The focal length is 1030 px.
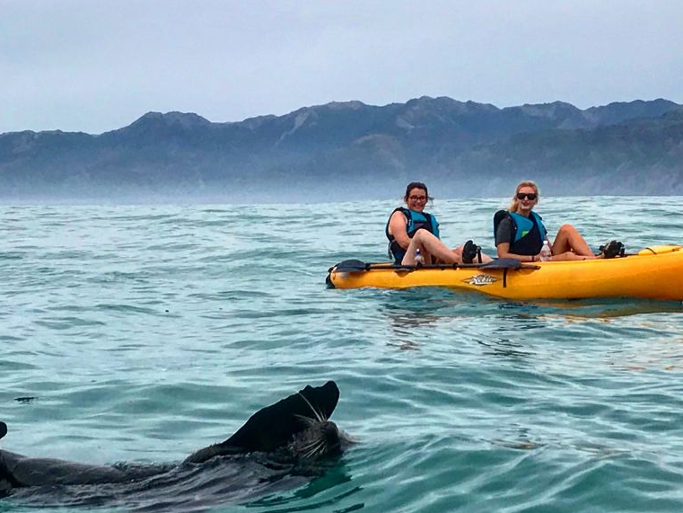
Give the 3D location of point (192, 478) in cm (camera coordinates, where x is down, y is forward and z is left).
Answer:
(117, 548, 79)

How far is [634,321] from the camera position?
36.9ft

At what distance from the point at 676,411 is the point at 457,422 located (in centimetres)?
152

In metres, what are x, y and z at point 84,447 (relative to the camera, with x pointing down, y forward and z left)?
(1.22, 6.63, 1.64)

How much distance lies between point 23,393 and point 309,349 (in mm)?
2816

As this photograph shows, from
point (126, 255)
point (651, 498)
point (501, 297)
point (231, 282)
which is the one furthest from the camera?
point (126, 255)

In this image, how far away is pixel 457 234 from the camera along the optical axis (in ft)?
82.3

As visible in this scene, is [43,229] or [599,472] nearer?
[599,472]

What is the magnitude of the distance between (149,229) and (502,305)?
54.2 feet

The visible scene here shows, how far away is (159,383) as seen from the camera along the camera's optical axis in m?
8.41

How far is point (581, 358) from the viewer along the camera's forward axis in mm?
9105

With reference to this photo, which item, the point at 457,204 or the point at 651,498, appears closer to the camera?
the point at 651,498

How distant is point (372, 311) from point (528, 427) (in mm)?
5647

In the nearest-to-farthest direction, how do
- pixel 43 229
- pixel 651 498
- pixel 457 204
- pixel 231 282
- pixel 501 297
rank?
pixel 651 498 < pixel 501 297 < pixel 231 282 < pixel 43 229 < pixel 457 204

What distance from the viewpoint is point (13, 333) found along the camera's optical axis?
11247mm

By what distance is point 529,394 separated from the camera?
25.4 ft

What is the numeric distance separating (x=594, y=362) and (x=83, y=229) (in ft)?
69.3

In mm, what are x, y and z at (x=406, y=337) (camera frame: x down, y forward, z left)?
(807, 10336, -646)

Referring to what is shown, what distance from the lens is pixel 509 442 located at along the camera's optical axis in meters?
6.26

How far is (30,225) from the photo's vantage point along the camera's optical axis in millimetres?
28994

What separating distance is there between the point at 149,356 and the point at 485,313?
13.2 ft

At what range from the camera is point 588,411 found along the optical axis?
708 centimetres

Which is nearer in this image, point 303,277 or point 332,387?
point 332,387
